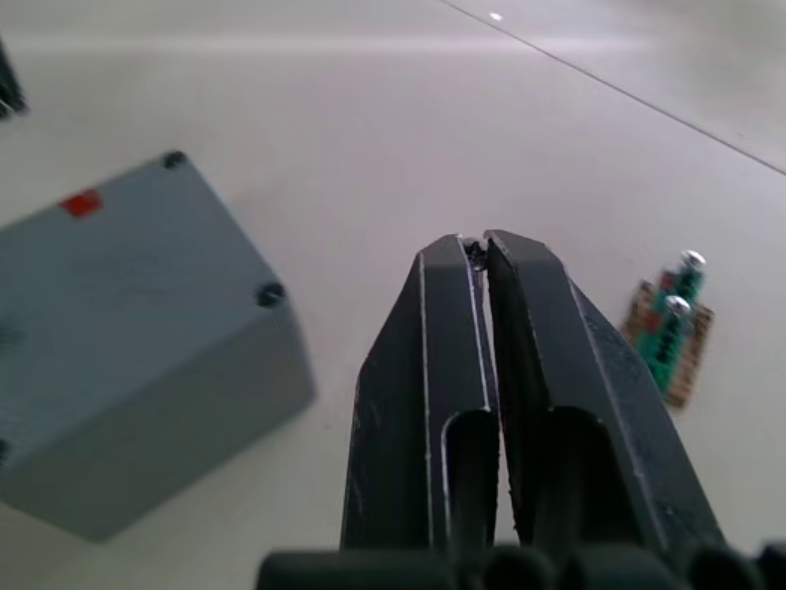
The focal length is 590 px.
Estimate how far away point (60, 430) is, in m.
0.128
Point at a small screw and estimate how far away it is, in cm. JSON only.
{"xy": [270, 296], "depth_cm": 15.2}
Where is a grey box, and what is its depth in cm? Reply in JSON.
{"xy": [120, 346], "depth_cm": 14.2}
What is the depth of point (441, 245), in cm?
8.8
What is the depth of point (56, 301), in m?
0.152
